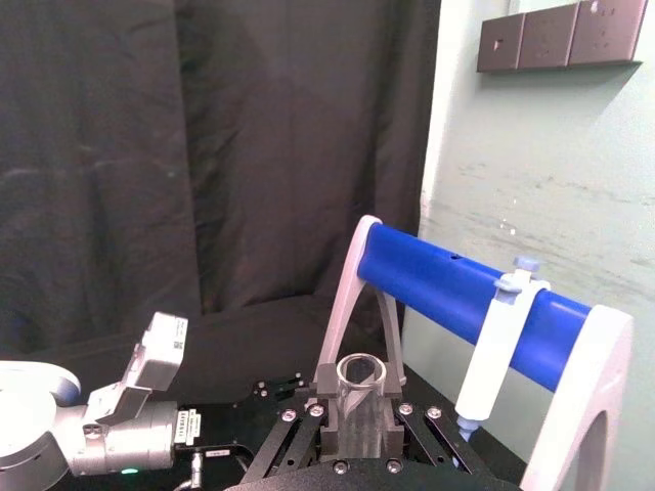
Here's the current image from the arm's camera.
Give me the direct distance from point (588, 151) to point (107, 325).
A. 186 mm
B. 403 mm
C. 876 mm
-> C
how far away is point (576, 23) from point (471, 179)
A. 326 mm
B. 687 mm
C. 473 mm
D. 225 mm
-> A
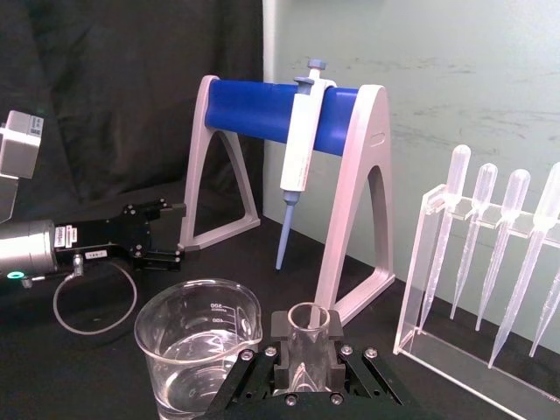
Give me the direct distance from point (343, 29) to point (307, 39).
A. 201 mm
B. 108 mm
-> B
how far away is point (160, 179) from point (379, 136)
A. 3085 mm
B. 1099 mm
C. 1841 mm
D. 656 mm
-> D
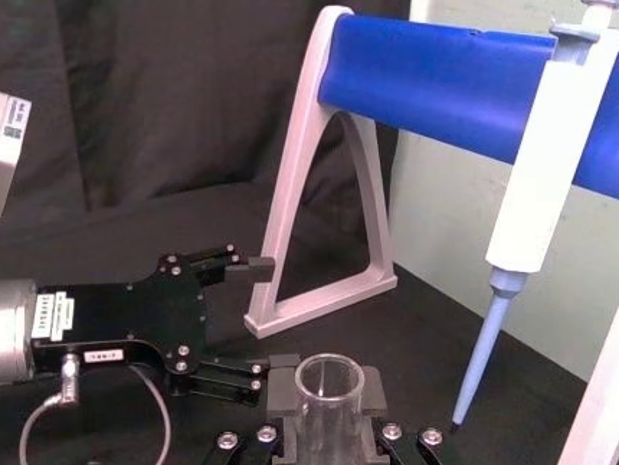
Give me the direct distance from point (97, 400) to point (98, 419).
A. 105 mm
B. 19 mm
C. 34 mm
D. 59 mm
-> B
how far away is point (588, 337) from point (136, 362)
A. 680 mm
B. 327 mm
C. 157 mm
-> A
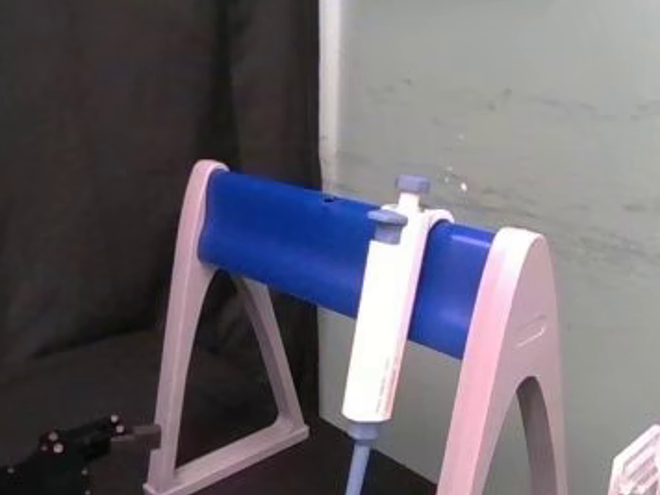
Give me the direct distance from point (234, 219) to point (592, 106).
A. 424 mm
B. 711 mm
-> A
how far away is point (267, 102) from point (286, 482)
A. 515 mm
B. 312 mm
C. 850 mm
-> A
